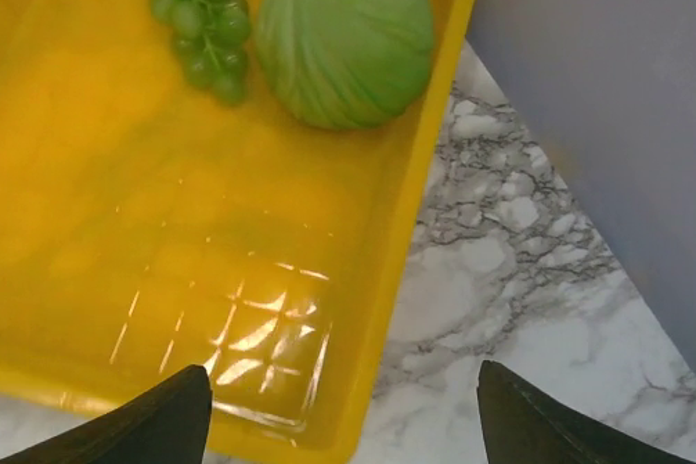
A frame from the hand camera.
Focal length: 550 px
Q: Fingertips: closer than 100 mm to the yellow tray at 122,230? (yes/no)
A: no
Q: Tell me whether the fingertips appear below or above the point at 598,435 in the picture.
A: above
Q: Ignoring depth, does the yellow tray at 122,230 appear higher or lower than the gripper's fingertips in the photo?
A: higher
